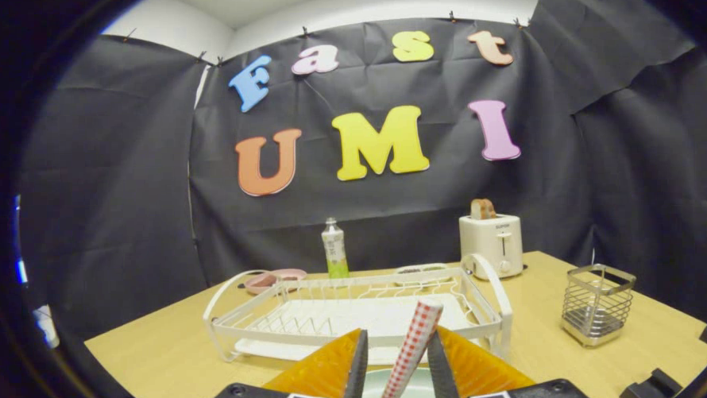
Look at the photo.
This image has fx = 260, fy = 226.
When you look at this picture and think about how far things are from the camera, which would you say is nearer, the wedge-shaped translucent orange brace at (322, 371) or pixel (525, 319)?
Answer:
The wedge-shaped translucent orange brace at (322, 371) is closer to the camera.
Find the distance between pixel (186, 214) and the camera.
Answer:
104.7 centimeters or so.
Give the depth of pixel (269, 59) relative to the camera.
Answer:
About 111.9 centimeters from the camera.
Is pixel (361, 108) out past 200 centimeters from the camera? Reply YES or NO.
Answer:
NO.
